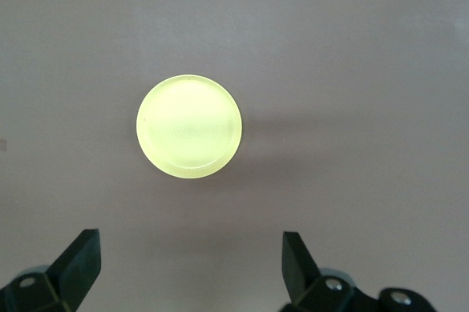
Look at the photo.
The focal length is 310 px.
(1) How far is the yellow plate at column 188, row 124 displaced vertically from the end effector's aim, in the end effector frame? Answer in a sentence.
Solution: Move 1.5 centimeters up.
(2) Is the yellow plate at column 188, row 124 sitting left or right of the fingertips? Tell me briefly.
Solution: Should be left.
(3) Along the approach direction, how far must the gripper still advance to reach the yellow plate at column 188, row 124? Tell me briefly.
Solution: Looks like 39.9 centimeters.
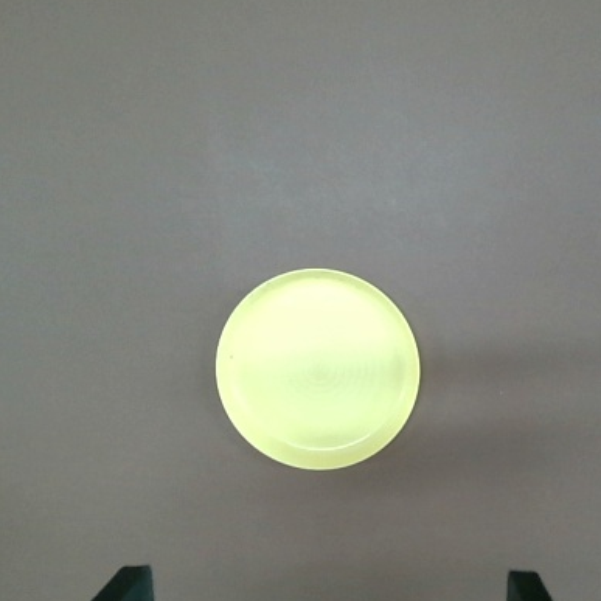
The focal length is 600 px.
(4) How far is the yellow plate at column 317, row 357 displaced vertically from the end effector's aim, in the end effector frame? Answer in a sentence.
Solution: Move 2.0 centimeters up.
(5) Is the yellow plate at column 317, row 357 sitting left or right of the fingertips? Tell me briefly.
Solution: Should be left.
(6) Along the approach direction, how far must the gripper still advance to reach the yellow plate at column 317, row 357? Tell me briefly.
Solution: Looks like 39.9 centimeters.
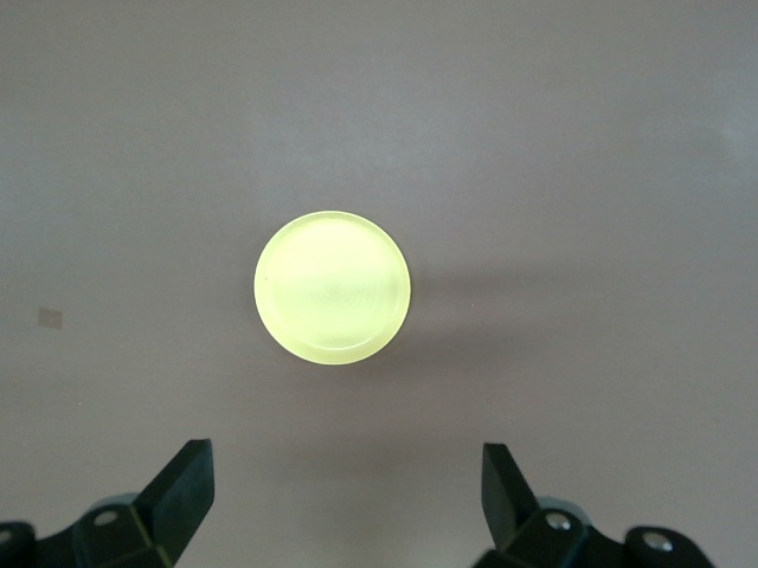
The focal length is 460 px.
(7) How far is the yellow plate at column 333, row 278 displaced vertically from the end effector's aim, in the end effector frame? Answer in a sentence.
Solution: Move 2.3 centimeters up.
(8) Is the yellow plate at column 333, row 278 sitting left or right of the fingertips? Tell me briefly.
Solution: Should be left.
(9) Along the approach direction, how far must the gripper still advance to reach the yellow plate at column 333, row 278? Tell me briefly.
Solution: Looks like 39.7 centimeters.
